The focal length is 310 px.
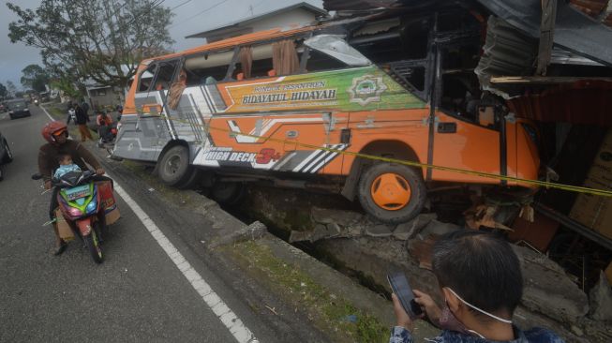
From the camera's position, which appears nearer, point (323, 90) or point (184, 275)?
point (184, 275)

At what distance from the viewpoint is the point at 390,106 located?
3.46 meters

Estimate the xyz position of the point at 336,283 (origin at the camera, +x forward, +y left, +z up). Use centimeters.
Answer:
(285, -29, -103)

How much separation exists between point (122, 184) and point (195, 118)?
2252 millimetres

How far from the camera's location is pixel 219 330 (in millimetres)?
2412

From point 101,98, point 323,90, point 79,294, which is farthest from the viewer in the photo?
point 101,98

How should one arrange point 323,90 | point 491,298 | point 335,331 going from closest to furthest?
point 491,298
point 335,331
point 323,90

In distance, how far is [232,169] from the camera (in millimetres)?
4945

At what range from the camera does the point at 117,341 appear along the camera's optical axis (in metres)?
2.38

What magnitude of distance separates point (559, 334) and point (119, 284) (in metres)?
4.04

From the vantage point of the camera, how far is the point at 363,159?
3816 mm

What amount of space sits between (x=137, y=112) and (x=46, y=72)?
21.7 meters

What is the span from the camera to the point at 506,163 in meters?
3.00

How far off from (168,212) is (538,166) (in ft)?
15.4

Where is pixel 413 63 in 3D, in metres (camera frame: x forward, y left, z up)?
(3.32, -1.16, 1.16)

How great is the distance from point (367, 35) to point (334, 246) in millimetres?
2654

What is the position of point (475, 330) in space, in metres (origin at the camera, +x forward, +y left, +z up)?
(1.17, -0.64, -0.60)

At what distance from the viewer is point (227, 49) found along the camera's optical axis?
194 inches

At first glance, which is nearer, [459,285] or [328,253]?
[459,285]

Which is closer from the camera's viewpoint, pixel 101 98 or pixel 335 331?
pixel 335 331

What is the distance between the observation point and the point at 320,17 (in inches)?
174

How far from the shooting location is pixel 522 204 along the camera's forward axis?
132 inches

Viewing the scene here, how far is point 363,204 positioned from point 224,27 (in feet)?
51.3
